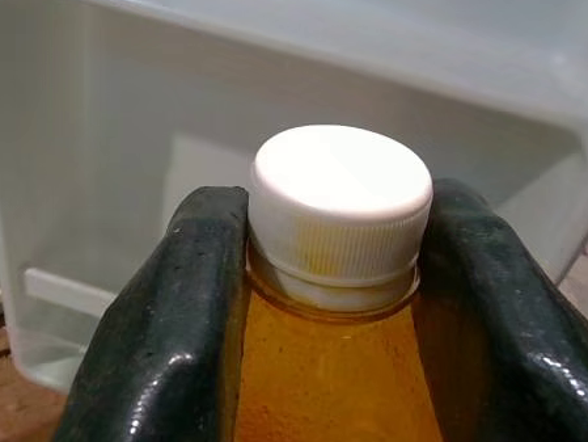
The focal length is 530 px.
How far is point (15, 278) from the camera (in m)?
0.364
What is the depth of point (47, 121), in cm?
33.2
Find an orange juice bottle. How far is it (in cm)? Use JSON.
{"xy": [335, 411], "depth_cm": 8.8}
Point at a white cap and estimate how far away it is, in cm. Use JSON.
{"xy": [342, 194], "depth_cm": 7.5}
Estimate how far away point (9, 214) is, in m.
0.339
